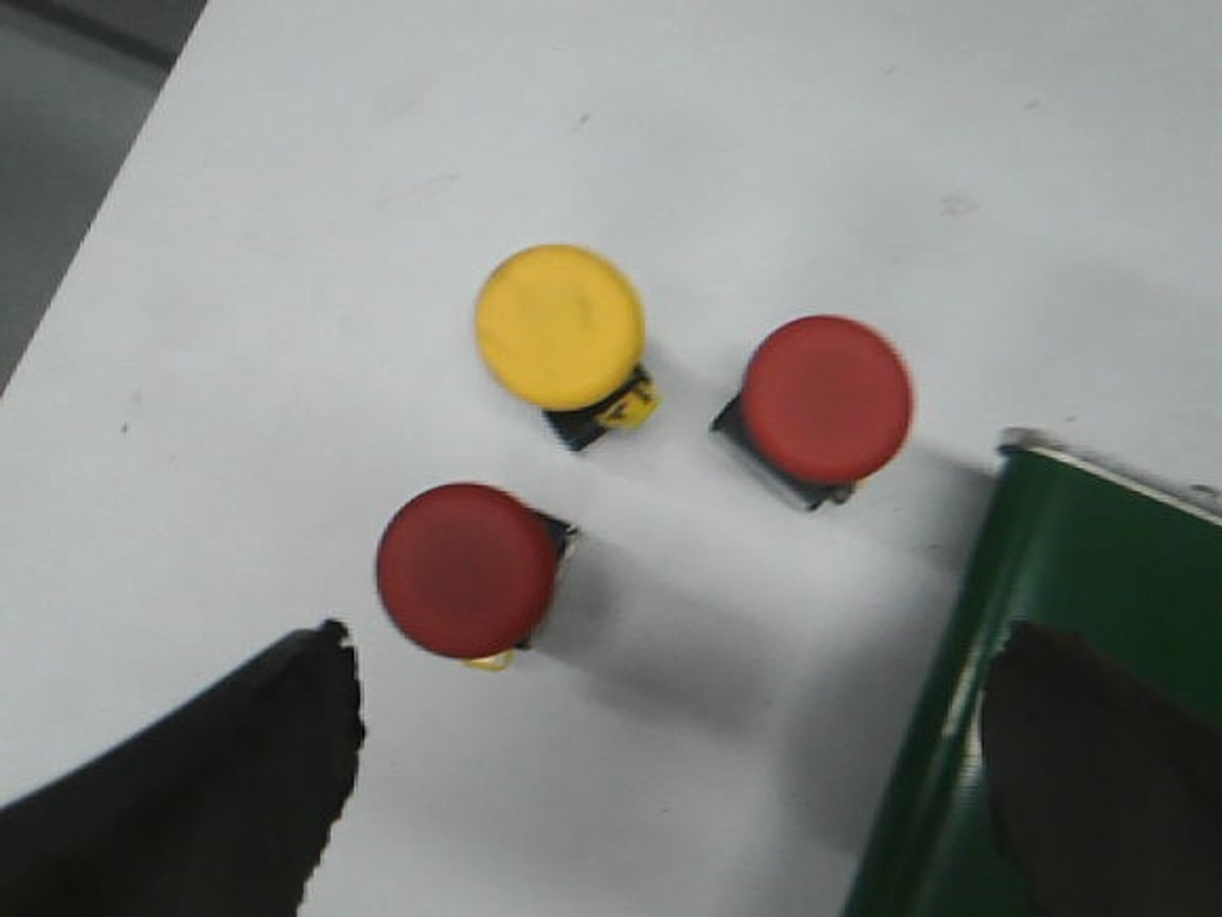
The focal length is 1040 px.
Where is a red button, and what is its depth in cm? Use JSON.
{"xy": [466, 570], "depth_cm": 22.4}
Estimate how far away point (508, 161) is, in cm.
31.3
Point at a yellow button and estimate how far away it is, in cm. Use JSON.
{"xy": [559, 315], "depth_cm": 23.1}
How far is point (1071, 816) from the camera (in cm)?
9.7
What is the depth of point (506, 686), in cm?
29.4
